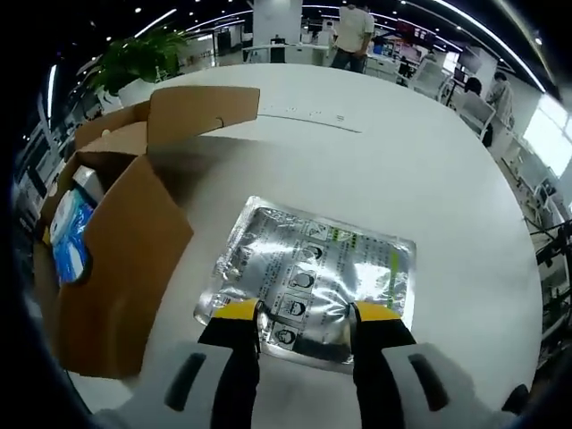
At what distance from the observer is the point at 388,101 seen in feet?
1.235

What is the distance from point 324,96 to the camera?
34.4cm

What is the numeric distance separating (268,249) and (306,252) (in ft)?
0.096

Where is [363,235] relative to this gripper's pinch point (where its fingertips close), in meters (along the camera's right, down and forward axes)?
(0.042, -0.041, 0.026)

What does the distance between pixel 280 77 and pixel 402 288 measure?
1.923 ft

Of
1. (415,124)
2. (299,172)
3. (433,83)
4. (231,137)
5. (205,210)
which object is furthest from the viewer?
(433,83)

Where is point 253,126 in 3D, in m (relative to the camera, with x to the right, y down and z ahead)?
(-0.071, -0.137, 0.250)

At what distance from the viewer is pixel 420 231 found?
6.26 inches

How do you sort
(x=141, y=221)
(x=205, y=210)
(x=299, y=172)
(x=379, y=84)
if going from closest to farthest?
(x=141, y=221), (x=205, y=210), (x=299, y=172), (x=379, y=84)

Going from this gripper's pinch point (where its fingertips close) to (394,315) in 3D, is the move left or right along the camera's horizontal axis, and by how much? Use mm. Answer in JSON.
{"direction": "right", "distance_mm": 40}

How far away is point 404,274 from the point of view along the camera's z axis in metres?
0.134

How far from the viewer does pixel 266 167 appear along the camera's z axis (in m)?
0.196

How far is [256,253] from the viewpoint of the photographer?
0.141m

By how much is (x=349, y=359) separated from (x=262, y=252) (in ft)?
0.339

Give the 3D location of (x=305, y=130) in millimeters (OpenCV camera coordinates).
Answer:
(6, -125, 247)

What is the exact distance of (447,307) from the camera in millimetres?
115

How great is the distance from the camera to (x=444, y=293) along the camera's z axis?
123mm

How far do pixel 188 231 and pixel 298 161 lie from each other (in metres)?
0.137

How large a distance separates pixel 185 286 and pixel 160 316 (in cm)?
3.7

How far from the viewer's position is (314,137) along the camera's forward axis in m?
0.236

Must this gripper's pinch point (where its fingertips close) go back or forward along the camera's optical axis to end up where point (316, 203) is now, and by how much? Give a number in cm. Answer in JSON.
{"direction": "forward", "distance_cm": 4.3}

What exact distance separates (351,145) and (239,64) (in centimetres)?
85.6

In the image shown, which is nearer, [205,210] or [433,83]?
[205,210]

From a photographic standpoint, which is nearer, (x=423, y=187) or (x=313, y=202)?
(x=313, y=202)

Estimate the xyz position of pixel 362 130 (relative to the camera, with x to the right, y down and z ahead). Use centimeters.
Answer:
(9.6, -13.8, 25.9)

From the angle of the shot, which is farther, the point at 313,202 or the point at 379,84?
the point at 379,84

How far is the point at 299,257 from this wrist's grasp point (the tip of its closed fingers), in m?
0.031
